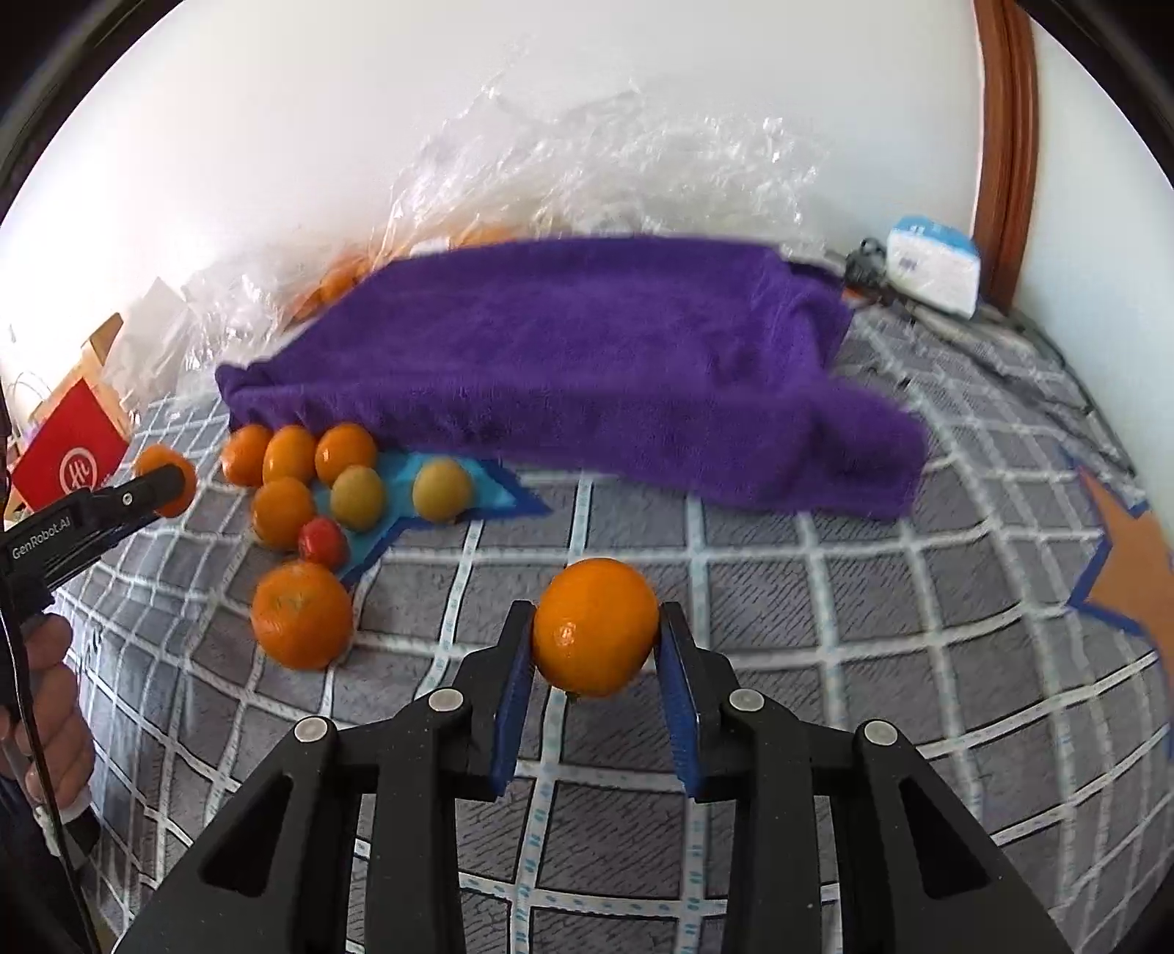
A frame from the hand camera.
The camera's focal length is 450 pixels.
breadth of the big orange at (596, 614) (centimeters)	2.8
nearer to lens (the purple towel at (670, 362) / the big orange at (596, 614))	big orange
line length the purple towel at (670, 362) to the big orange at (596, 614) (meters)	0.166
